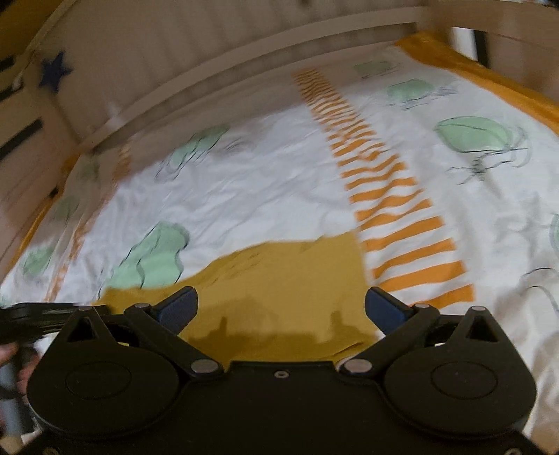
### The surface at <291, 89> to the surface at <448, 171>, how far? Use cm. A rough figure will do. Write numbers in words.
sixty-three centimetres

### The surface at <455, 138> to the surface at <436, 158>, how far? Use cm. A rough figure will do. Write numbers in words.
seven centimetres

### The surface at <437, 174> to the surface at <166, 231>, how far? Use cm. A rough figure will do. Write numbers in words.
forty-eight centimetres

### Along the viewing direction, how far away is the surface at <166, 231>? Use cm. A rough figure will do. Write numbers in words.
forty-eight centimetres

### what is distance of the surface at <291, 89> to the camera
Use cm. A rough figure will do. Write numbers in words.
seventy-six centimetres

